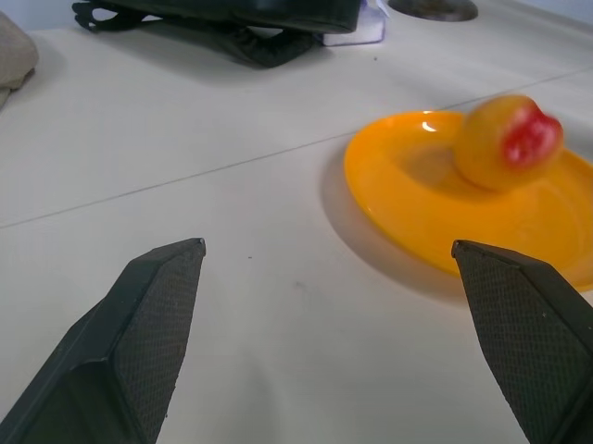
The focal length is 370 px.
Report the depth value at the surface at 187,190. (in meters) 0.254 meters
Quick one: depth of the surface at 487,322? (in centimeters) 8.7 centimeters
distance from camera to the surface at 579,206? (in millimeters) 254 millimeters
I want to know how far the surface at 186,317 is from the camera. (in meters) 0.089 meters
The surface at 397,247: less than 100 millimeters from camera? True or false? false
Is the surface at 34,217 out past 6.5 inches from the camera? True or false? true
